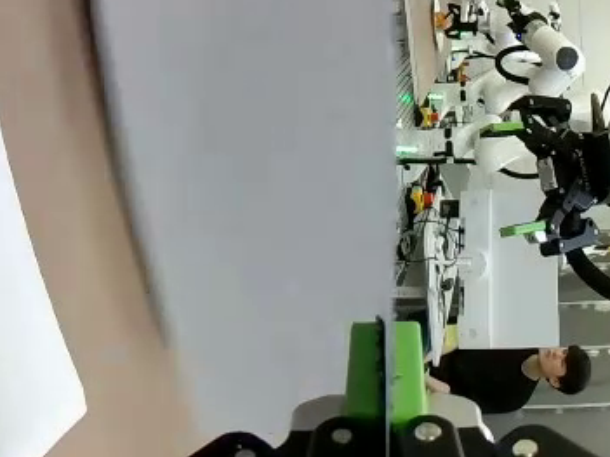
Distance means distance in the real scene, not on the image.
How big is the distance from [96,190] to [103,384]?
0.143 meters

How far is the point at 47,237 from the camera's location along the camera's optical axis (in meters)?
0.394

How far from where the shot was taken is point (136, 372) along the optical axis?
48.7 cm

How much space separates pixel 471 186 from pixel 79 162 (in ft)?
7.203

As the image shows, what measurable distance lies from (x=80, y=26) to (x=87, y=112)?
0.062 m

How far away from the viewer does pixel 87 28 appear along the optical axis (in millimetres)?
423

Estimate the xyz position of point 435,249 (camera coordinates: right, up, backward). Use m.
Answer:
(0.518, -0.088, -2.477)

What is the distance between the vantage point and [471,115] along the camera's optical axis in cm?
272.2

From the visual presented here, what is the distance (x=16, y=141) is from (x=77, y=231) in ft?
0.275

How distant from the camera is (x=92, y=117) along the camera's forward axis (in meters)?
0.436

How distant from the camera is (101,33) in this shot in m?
0.432

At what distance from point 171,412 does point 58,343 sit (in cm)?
16.1

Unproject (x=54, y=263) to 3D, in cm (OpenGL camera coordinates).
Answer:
(-16.8, -2.6, -40.1)

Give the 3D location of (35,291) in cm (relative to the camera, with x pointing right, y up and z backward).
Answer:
(-17.4, -4.3, -38.1)

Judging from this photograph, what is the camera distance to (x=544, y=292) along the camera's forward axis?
2.294 m

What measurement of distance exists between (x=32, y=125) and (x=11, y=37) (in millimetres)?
59

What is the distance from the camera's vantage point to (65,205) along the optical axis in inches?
16.09

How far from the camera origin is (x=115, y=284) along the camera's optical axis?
1.523 ft
